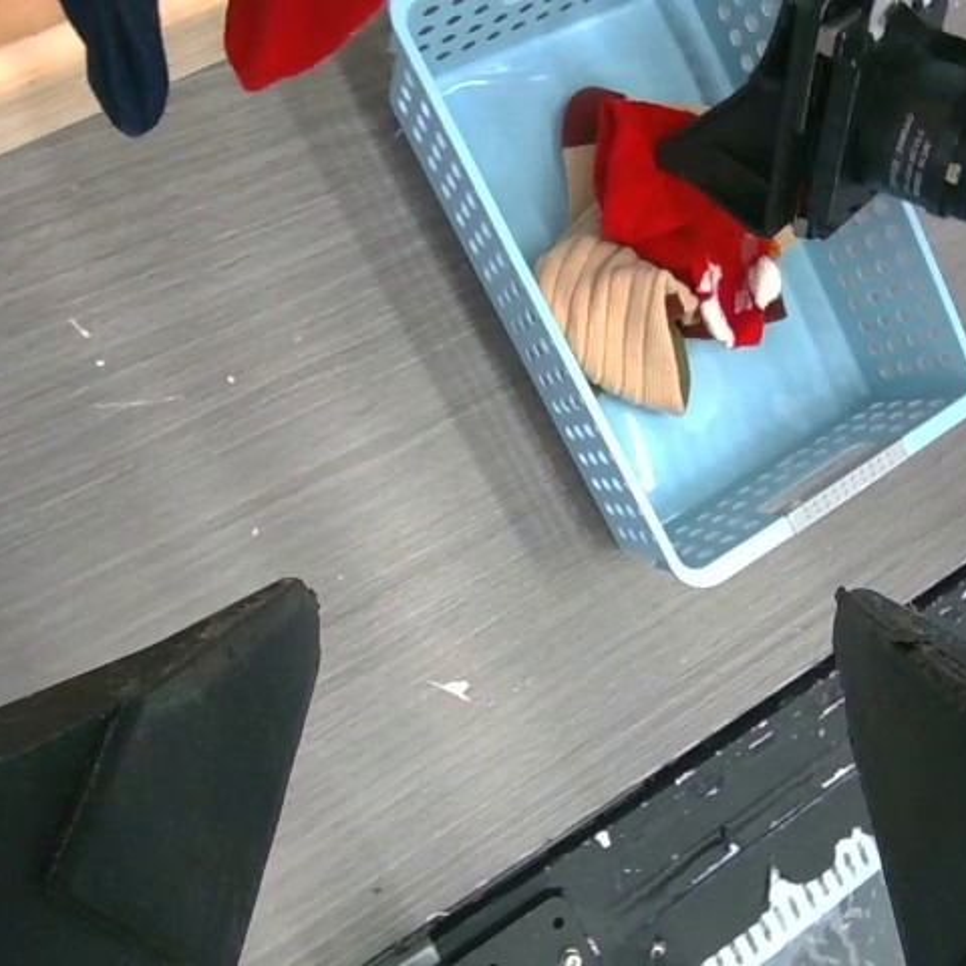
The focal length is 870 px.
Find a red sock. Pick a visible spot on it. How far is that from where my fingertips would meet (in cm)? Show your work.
Where the fingertips would meet: at (572, 593), depth: about 14.9 cm
Red sock: at (661, 216), depth: about 42.0 cm
Forward = object depth - fingertip depth = 42.0 - 14.9 = 27.1 cm
Right of the fingertips: about 3.8 cm
Down from the fingertips: about -14.9 cm
Total distance = sqrt(forward^2 + right^2 + down^2) = sqrt(27.1^2 + 3.8^2 + (-14.9)^2) = 31.2 cm
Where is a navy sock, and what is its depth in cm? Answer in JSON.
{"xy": [133, 71], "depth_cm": 20.5}
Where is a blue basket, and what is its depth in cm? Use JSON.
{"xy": [816, 407], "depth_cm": 52.2}
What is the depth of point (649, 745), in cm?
48.7
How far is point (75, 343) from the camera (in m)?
0.389
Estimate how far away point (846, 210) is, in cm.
36.0
